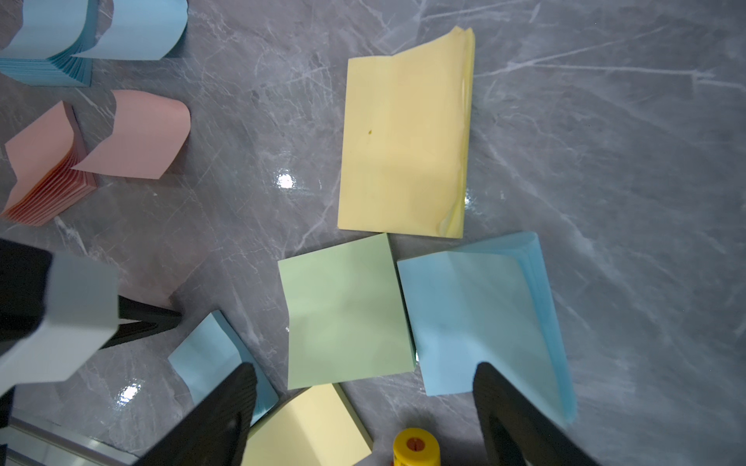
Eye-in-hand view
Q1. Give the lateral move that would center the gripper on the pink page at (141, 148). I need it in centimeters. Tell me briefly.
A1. From here, 18.5 cm to the left.

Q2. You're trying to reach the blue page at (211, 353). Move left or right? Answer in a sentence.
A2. It's left for the blue page at (211, 353).

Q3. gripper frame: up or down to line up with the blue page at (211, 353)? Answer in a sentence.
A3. For pointing at the blue page at (211, 353), the required vertical shift in the tool frame is down.

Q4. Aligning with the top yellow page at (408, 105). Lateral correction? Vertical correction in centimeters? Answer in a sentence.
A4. Move the gripper 2.4 cm to the right and 7.9 cm up.

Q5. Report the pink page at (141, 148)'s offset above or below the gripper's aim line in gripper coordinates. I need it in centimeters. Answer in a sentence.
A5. In the gripper's own frame, the vertical correction needed to align with the pink page at (141, 148) is 4.7 cm up.

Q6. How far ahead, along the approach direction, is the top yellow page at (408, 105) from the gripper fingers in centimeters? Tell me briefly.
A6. Around 10.4 cm forward.

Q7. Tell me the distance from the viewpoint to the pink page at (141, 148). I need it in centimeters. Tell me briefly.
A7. Somewhere near 21.3 cm.

